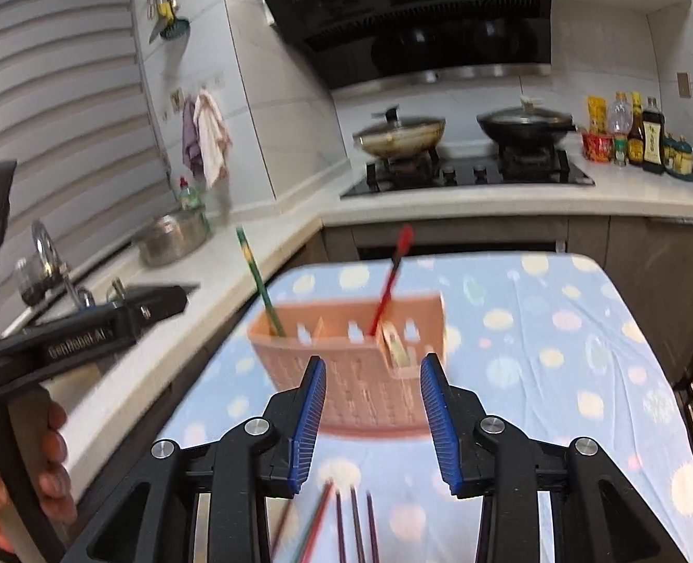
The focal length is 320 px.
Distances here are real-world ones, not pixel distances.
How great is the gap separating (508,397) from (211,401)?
1.327ft

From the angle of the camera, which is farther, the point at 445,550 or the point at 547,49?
the point at 547,49

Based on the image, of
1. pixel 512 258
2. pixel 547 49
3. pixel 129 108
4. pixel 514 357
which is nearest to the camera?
pixel 514 357

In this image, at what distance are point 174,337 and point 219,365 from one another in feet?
0.32

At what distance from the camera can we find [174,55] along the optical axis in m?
0.78

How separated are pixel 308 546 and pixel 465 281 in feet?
1.53

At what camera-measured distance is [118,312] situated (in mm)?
108

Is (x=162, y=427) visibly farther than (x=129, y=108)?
No

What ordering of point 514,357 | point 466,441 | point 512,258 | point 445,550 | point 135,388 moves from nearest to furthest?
point 466,441 → point 445,550 → point 514,357 → point 135,388 → point 512,258

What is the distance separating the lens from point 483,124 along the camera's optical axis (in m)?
0.86

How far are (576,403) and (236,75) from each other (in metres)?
1.06

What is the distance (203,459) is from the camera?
70 millimetres

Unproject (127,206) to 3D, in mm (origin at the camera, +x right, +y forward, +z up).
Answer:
(-769, 912, 259)

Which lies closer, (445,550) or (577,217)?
(445,550)

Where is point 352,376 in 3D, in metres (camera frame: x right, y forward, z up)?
(0.005, 0.277, -0.084)

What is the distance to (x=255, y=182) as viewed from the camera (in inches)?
36.90

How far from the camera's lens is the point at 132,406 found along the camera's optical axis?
386mm

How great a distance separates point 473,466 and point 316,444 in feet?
1.02

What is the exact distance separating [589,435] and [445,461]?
30.0 centimetres

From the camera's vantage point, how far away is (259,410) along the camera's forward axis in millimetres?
395

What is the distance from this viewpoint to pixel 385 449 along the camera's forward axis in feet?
1.01

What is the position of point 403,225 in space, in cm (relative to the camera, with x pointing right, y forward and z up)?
(14.9, 83.2, 14.7)

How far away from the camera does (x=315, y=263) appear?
0.90m
